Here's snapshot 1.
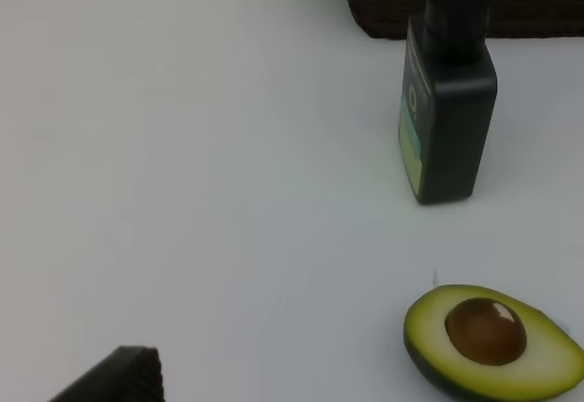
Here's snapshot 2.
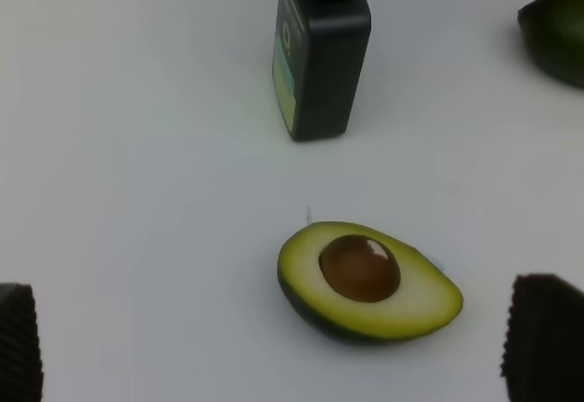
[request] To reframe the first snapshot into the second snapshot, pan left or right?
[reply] right
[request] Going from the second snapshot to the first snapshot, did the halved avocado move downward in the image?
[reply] yes
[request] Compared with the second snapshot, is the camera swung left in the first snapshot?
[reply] yes
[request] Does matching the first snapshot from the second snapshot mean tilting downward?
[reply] no
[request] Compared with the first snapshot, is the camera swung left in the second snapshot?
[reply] no
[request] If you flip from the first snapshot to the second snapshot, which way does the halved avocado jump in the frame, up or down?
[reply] up
